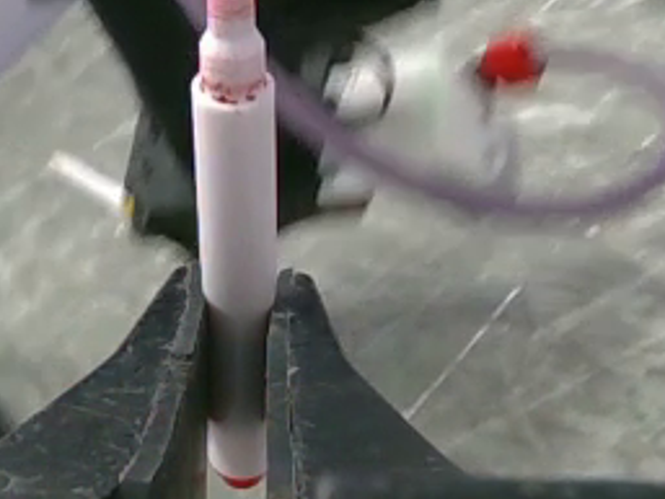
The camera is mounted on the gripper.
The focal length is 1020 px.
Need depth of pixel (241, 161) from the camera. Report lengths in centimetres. 11.1 centimetres.
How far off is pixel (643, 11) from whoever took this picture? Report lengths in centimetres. 53.7 centimetres.
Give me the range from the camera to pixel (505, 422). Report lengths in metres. 0.432 metres.
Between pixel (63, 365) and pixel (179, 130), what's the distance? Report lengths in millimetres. 244 millimetres.
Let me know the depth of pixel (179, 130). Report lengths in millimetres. 368 millimetres.
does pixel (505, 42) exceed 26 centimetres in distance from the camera Yes.
